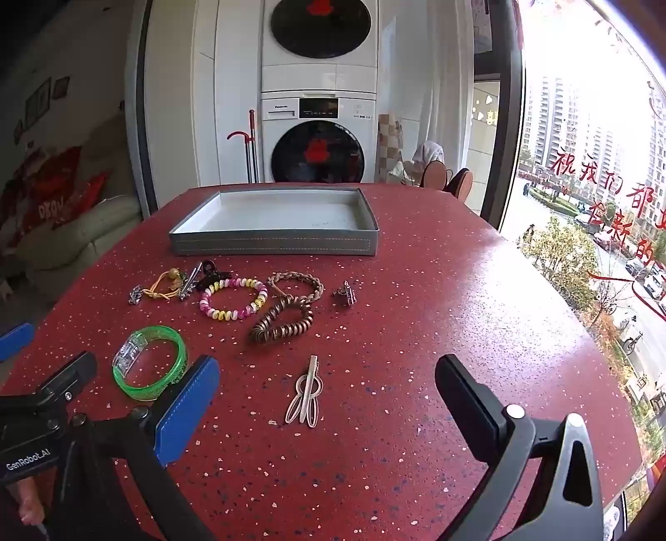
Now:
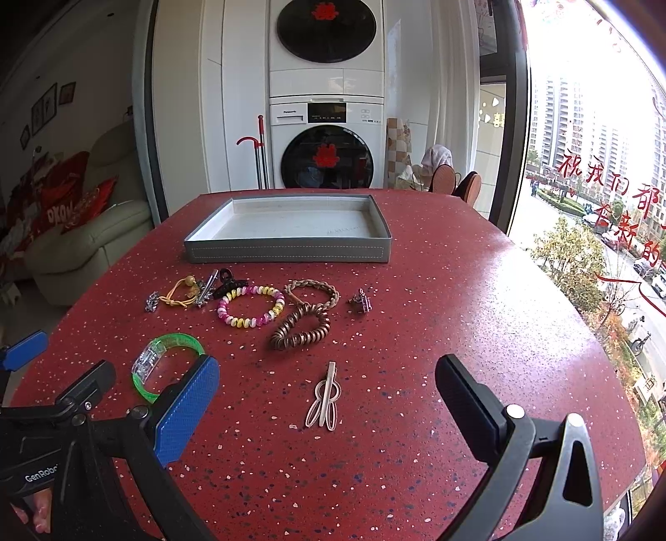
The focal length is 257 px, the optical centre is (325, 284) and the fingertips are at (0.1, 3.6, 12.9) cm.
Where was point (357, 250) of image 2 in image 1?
[343, 243]
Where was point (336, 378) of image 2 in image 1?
[318, 373]
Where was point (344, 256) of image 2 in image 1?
[330, 249]
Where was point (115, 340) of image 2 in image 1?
[99, 333]
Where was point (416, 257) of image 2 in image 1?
[404, 251]
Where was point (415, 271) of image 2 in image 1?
[402, 264]
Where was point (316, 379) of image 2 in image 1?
[297, 373]
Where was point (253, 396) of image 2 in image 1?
[233, 391]
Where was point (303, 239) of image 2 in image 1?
[289, 231]
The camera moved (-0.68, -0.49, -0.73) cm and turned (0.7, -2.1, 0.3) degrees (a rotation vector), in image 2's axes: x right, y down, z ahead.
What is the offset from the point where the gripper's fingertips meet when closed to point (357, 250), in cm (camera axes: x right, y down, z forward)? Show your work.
Same point in image 1: (343, 243)
Lens distortion: small
Corrected for the turn = (343, 243) rotated by (-0.7, 2.1, -0.3) degrees = (352, 246)
Parallax in x = 352 - 357 = -5 px, too small to triangulate
Depth by eye: about 32.8 cm
Right of the camera = (x - centre x) * depth / focal length = (357 - 325) * 32.8 / 257 = 4.1 cm
Down from the camera = (y - centre y) * depth / focal length = (250 - 284) * 32.8 / 257 = -4.3 cm
Offset = (right, down, depth) - fingertips = (4.1, -4.3, 32.8) - (0.1, 3.6, 12.9) = (4.0, -7.9, 19.9) cm
Is that point where the fingertips would close? no
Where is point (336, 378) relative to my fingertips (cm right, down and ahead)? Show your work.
Same point in image 1: (318, 373)
Lens distortion: small
Corrected for the turn = (318, 373) rotated by (-0.7, 2.1, -0.3) degrees = (328, 377)
Parallax in x = 328 - 336 = -8 px, too small to triangulate
Depth by eye: about 19.5 cm
Right of the camera: about 0.8 cm
Down from the camera: about 7.5 cm
Offset = (right, down, depth) - fingertips = (0.8, 7.5, 19.5) - (0.1, 3.6, 12.9) = (0.7, 3.9, 6.6) cm
Is that point where the fingertips would close? no
